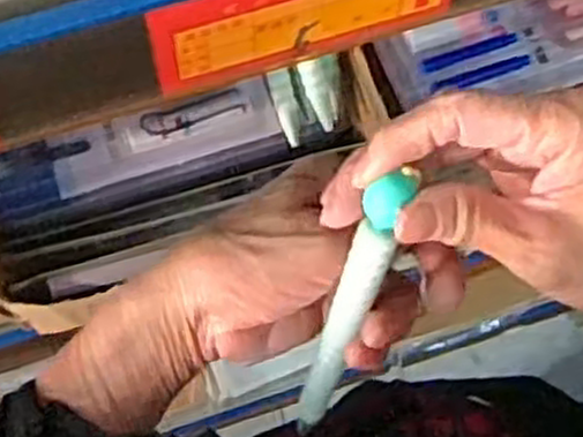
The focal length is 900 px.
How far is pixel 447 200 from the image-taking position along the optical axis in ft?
0.923

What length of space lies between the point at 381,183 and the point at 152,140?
204mm

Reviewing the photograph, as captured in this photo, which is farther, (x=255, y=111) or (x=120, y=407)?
(x=255, y=111)

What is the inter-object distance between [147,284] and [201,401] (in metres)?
0.805

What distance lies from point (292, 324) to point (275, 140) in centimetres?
14.9

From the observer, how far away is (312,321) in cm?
35.4

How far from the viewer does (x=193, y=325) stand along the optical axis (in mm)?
326

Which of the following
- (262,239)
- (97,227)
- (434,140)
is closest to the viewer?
(434,140)

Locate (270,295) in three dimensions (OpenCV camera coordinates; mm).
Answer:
(-7, 27, 320)

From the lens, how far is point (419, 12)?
0.266 meters

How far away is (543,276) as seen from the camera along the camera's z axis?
0.276 m

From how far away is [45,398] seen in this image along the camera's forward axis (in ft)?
1.072

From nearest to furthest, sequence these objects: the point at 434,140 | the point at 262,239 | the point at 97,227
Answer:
1. the point at 434,140
2. the point at 262,239
3. the point at 97,227

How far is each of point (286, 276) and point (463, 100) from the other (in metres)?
0.089

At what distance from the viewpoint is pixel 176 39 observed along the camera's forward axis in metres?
0.239

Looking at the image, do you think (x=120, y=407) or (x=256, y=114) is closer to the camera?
(x=120, y=407)

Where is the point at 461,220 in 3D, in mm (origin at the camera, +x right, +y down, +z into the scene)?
(53, 1, 283)

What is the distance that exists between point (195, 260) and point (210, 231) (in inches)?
0.51

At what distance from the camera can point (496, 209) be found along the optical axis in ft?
0.923

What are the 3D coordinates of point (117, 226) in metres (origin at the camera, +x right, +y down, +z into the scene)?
(-0.091, 0.004, 0.465)

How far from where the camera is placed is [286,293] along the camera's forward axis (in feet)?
1.051

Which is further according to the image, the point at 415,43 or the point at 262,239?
the point at 415,43

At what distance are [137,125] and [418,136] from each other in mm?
216
